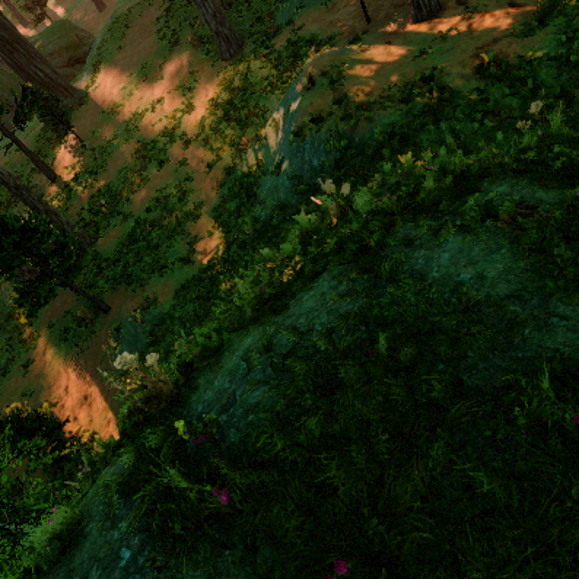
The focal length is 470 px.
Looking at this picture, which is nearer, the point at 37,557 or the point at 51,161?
the point at 37,557

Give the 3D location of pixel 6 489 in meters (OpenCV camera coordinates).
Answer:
(-7.09, 5.03, 10.97)

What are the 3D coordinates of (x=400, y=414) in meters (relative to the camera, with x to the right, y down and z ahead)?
(0.70, 0.81, 2.93)

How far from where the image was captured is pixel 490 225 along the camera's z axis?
4390mm

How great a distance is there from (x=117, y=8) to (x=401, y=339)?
43824mm

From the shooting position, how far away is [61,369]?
17.1 metres

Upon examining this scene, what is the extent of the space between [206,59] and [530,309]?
25.7m

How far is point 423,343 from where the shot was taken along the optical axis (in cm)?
331

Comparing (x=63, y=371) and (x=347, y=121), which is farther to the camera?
(x=63, y=371)

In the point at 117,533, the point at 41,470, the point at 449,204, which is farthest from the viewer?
the point at 41,470

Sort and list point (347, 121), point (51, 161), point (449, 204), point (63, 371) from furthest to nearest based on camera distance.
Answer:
point (51, 161)
point (63, 371)
point (347, 121)
point (449, 204)

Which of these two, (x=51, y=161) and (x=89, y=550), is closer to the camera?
(x=89, y=550)

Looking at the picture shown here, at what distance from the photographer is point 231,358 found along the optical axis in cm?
466

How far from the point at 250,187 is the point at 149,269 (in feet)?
16.5

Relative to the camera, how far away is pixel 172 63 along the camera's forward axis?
26793 millimetres

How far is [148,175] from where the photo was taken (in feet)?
71.6

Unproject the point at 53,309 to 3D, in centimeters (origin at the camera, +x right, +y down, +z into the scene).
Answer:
(-999, 95, 1937)

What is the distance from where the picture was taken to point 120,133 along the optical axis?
25631 millimetres

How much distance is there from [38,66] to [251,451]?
31341mm

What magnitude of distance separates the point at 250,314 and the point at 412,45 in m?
11.7

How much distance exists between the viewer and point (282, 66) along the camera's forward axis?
63.6ft

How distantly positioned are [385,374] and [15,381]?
1890 cm

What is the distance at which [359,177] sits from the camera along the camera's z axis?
1243 centimetres
